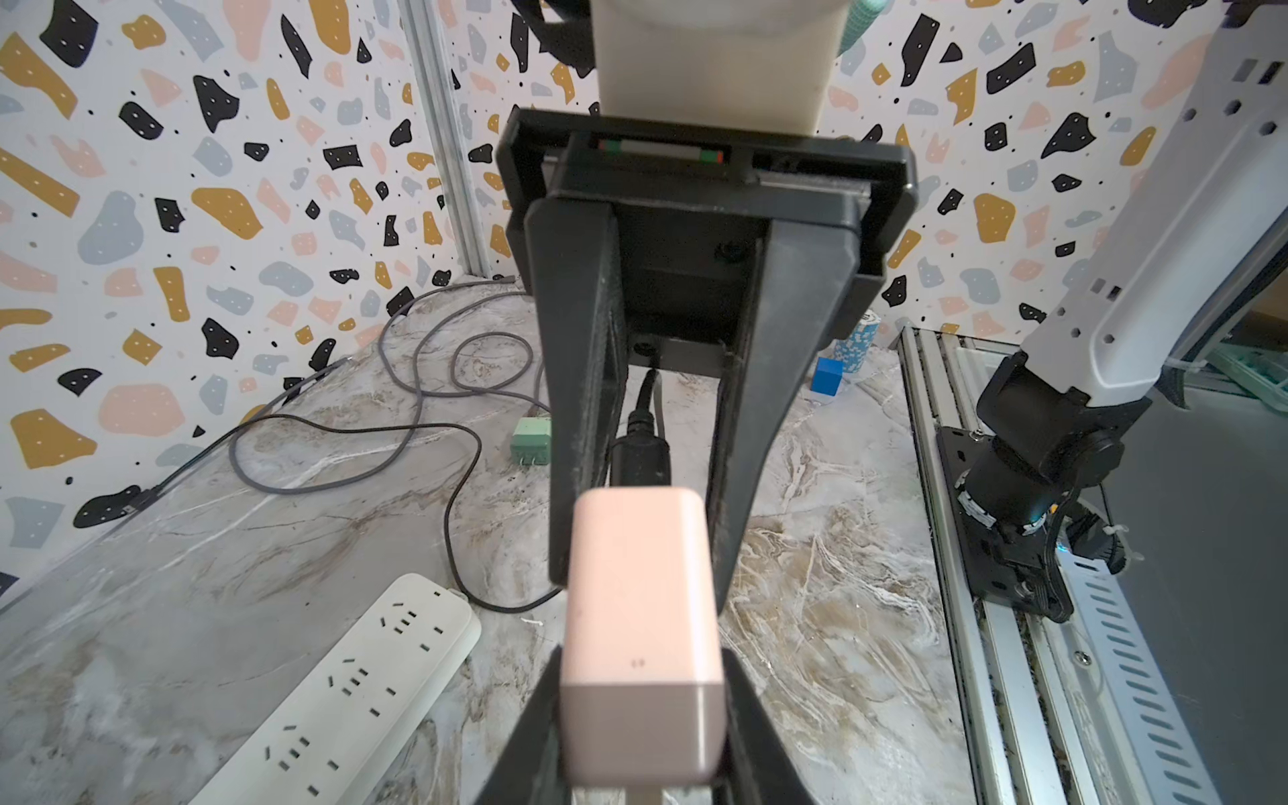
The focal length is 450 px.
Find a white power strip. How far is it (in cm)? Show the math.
Position in the image: (349, 697)
Edge pixels: (302, 679), (392, 761)
Span in the image = √((392 - 302)² + (761 - 679)²) = 122 px
True span ≈ 7.8 cm
Depth = focal length · true span / span in the image = 450 · 7.8 / 122 = 28.8 cm
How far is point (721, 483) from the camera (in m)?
0.101
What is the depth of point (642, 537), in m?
0.076
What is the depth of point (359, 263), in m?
0.621
